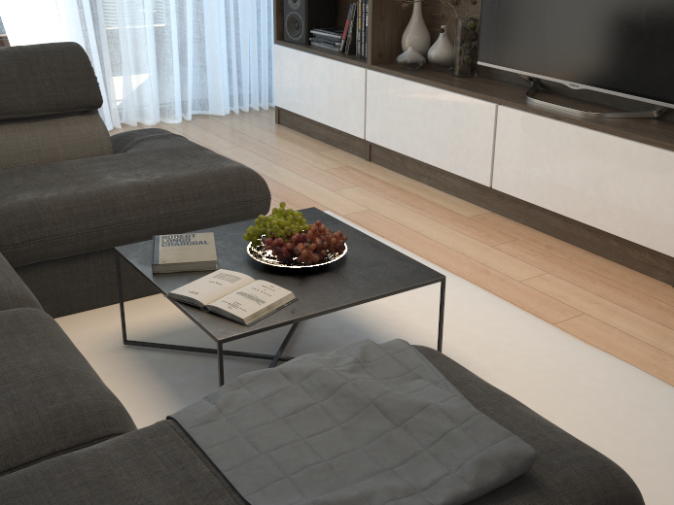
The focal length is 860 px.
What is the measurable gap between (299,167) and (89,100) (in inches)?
55.3

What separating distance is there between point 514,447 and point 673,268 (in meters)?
2.00

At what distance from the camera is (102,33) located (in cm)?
501

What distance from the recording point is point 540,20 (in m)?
3.70

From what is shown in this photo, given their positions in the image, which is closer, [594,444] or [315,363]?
[315,363]

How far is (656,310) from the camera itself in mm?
2999

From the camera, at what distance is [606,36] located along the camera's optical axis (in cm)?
342

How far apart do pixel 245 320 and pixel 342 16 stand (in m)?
3.46

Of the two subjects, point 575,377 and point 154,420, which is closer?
point 154,420

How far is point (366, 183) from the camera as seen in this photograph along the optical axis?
14.3 ft

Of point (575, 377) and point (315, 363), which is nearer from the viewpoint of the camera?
point (315, 363)

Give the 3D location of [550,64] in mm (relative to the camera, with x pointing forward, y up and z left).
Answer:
(3694, 816, -927)

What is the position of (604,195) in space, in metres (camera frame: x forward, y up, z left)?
(3.34, 0.22, -1.05)

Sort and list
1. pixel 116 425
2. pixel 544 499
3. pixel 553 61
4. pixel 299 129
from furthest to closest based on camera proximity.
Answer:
pixel 299 129, pixel 553 61, pixel 116 425, pixel 544 499

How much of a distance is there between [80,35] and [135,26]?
1.18 ft

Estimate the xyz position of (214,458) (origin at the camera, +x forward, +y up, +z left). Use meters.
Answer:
(1.48, -0.35, 0.21)

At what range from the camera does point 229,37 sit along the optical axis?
556 centimetres

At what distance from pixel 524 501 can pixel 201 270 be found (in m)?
1.29

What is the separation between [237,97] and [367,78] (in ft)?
4.50

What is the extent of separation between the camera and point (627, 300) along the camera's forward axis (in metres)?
3.07

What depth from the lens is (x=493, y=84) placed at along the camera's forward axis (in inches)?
160

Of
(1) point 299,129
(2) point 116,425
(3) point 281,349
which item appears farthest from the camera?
(1) point 299,129

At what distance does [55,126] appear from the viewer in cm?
339
